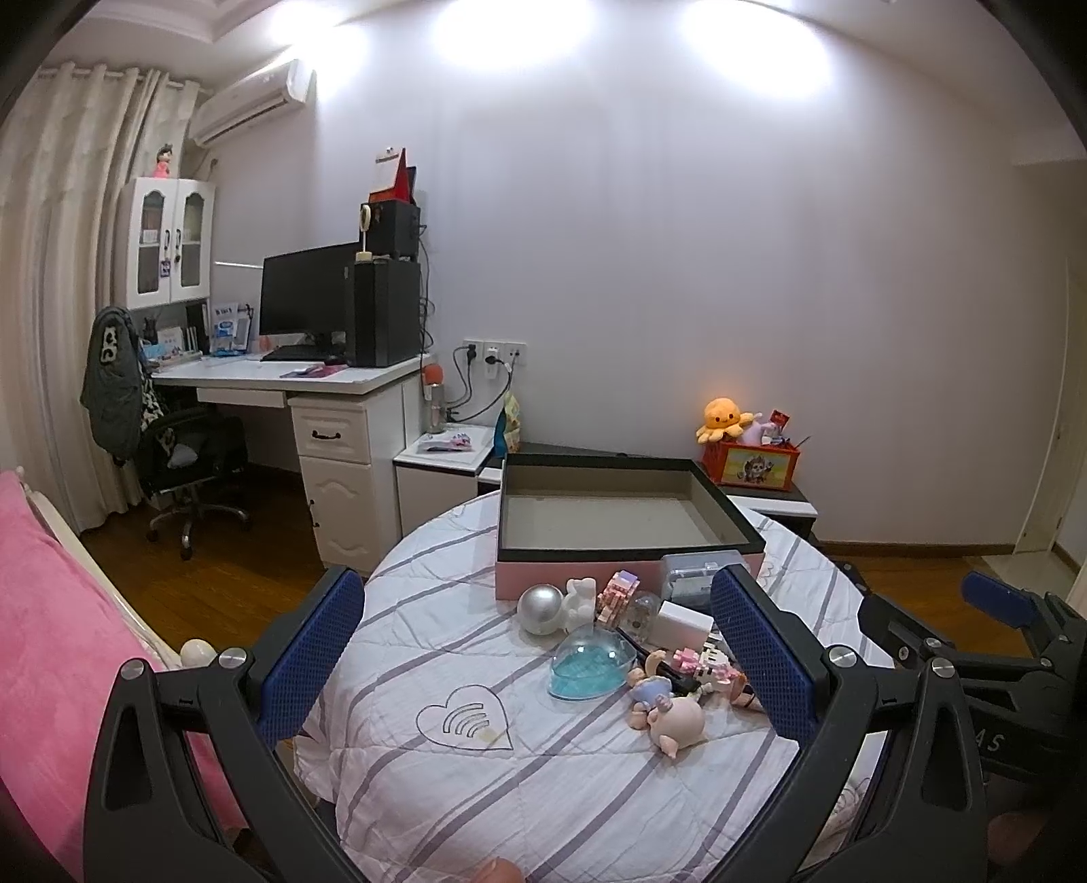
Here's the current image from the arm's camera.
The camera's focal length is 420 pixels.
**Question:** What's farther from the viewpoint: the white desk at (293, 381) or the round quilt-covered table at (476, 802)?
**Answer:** white desk

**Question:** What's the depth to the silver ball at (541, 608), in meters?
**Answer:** 0.334

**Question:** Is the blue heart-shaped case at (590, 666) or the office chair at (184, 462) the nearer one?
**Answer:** blue heart-shaped case

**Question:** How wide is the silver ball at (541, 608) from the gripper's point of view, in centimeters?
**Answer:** 3.7

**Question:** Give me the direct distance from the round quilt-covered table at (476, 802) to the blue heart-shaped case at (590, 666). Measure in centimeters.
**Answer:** 14.8

